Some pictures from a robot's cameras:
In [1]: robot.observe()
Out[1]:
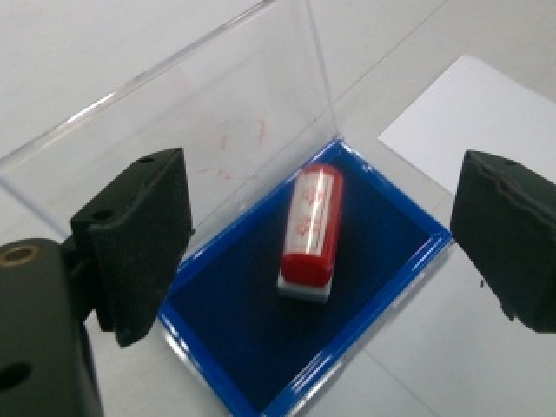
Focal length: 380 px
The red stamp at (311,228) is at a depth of 0.136 meters.
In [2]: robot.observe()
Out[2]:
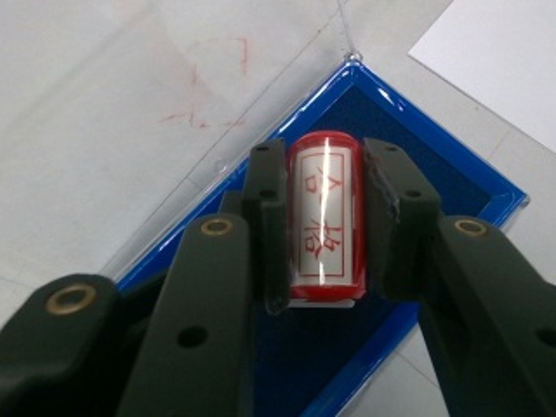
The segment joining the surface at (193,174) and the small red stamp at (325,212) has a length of 0.076 meters.
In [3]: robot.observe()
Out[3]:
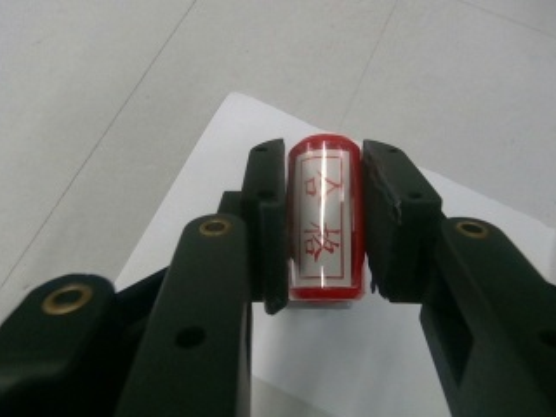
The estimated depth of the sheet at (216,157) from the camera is 0.162 meters.
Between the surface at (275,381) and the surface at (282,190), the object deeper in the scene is the surface at (275,381).
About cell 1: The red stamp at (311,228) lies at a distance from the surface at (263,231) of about 0.061 meters.
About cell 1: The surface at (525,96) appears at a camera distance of 0.241 meters.
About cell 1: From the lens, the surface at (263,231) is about 0.193 meters away.
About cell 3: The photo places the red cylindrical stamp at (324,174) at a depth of 0.106 meters.
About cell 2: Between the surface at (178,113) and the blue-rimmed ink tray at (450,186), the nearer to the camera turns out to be the blue-rimmed ink tray at (450,186).
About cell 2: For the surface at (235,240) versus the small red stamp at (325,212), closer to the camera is the surface at (235,240).
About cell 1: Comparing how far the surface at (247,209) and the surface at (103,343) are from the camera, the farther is the surface at (247,209).
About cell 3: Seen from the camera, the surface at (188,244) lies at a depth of 0.075 meters.
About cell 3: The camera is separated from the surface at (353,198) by 0.105 meters.
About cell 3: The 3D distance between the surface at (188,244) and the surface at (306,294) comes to 0.039 meters.
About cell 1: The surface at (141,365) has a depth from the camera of 0.182 meters.
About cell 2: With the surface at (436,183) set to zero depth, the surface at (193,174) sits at 0.026 meters.
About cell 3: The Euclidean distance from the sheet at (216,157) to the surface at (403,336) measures 0.104 meters.
